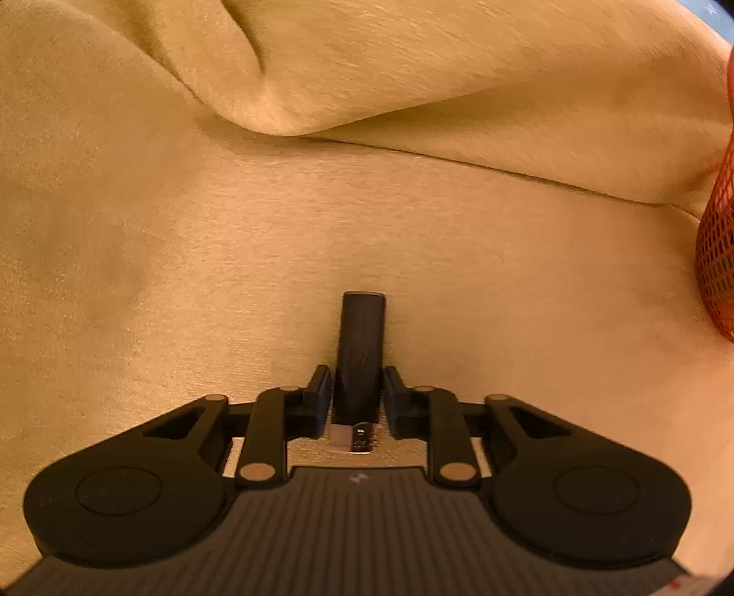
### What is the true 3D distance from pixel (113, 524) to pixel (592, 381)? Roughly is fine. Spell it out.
eight inches

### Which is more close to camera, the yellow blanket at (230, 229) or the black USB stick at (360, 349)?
the black USB stick

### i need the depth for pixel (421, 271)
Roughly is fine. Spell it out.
seven inches

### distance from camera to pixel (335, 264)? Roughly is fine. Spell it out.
seven inches

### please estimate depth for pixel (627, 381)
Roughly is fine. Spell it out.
six inches

